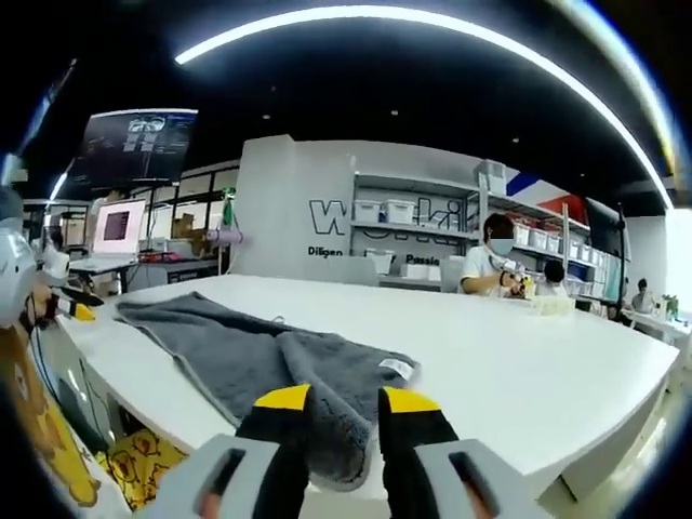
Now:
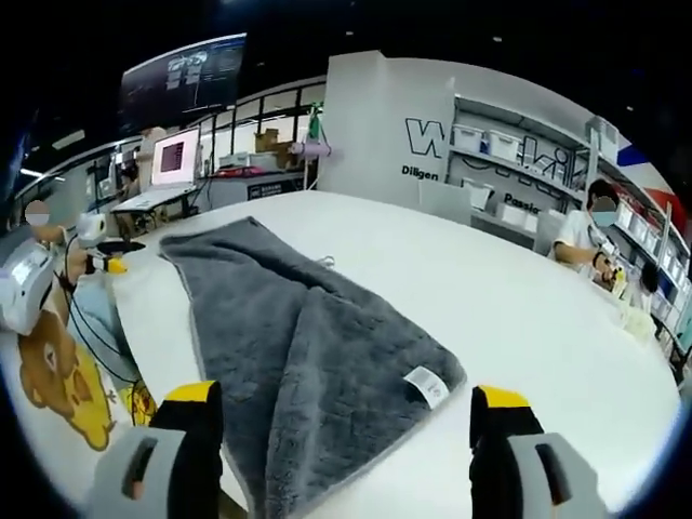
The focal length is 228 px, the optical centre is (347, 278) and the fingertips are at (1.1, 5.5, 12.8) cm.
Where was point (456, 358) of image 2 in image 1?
[405, 355]
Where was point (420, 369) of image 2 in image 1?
[386, 360]
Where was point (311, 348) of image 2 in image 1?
[305, 365]
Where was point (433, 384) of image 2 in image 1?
[399, 364]
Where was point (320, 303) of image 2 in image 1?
[294, 339]
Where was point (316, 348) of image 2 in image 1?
[308, 365]
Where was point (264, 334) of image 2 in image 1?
[256, 365]
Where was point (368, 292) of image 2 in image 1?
[323, 332]
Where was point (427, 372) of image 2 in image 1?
[391, 360]
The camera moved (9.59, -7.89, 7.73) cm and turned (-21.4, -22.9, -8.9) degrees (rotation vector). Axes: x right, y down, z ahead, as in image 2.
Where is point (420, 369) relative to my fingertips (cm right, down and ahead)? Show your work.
Same point in image 1: (386, 360)
Lens distortion: small
Without the rotation = (386, 360) rotated by (21.4, 22.9, 8.9) degrees = (478, 289)
Shift in y = 289 - 369 = -80 px
Pixels from centre = 289 - 278 = 11 px
Depth = (focal length * move down - pixels from centre * move ahead) / shift = (228 * (-7.89) - 11 * 7.73) / (-80) = (-1798.92 - 85.03) / (-80) = -1883.95 / (-80) = 23.5 cm
Right of the camera ~ 8.2 cm
Down from the camera ~ 10.3 cm
Offset = (right, down, depth) - fingertips = (8.2, 10.3, 23.5) - (1.1, 5.5, 12.8) = (7.1, 4.8, 10.7) cm
If I closed now, would that point be between the fingertips? no
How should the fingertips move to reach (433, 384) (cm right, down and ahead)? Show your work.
Same point in image 1: (399, 364)
Lens distortion: large, but it has little effect on this depth
Without the rotation = (399, 364) rotated by (21.4, 22.9, 8.9) degrees = (492, 296)
Shift in y = 296 - 384 = -88 px
Pixels from centre = 296 - 278 = 18 px
Depth = (focal length * move down - pixels from centre * move ahead) / shift = (228 * (-7.89) - 18 * 7.73) / (-88) = (-1798.92 - 139.14) / (-88) = -1938.06 / (-88) = 22.0 cm
Right of the camera ~ 9.4 cm
Down from the camera ~ 11.7 cm
Offset = (right, down, depth) - fingertips = (9.4, 11.7, 22.0) - (1.1, 5.5, 12.8) = (8.3, 6.2, 9.2) cm
If I closed now, would that point be between the fingertips? no
